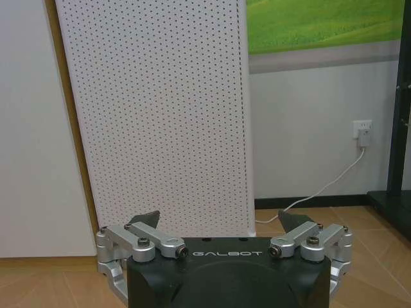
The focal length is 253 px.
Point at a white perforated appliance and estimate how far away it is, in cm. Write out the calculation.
Position in the image: (161, 115)
Endpoints: (79, 121), (249, 113)
Apparent size = sqrt((249 - 79)**2 + (121 - 113)**2) = 170 px
Actual size ~ 53.5 cm
Distance = focal length * actual size / apparent size = 253 * 53.5 / 170 = 79.6 cm
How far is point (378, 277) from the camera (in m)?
0.799
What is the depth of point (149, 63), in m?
0.733
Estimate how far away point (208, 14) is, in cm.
68.4
